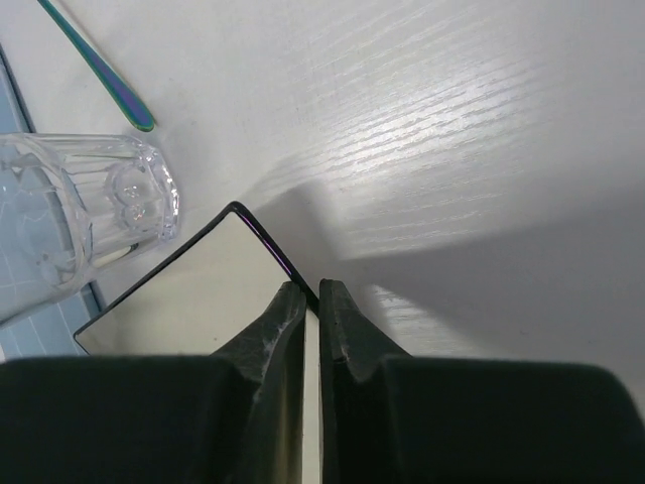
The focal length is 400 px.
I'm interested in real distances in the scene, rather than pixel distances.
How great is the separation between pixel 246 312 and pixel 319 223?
0.198 ft

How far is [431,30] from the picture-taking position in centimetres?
11.8

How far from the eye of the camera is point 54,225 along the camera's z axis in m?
0.160

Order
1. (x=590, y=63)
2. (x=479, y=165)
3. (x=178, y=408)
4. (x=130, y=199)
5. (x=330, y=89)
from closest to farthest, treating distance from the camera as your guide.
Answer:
(x=178, y=408)
(x=590, y=63)
(x=479, y=165)
(x=330, y=89)
(x=130, y=199)

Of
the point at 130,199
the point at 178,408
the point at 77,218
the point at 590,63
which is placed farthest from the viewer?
the point at 130,199

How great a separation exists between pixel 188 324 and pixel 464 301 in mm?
144

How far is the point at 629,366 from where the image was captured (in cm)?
11.4

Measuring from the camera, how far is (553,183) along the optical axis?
0.111 m

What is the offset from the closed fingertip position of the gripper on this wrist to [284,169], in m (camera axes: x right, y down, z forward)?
(-0.012, -0.047, 0.015)

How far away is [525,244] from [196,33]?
0.156 meters

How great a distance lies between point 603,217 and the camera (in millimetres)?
107

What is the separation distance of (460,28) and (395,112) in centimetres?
3.0

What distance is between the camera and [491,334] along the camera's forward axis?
0.134 m

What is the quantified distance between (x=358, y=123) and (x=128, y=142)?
0.436 feet

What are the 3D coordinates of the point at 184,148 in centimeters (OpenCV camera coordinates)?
(-6.6, -4.4, 19.4)

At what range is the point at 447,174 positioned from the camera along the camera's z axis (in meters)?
0.127

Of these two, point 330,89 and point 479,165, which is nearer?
point 479,165

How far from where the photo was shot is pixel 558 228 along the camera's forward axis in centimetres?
11.4

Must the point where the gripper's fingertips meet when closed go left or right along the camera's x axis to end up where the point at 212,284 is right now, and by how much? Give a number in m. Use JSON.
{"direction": "left", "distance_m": 0.050}

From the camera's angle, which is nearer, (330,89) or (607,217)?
(607,217)

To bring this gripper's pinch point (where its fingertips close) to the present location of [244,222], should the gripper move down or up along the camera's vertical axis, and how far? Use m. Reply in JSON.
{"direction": "up", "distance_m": 0.026}

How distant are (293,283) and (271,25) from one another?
0.097 meters

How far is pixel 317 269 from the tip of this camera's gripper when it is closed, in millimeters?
20

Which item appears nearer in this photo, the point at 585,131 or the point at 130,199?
the point at 585,131

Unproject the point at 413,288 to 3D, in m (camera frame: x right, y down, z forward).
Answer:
(0.035, 0.018, 0.146)

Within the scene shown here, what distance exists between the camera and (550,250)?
0.117 m

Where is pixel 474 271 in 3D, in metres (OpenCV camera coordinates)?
(0.051, 0.011, 0.131)
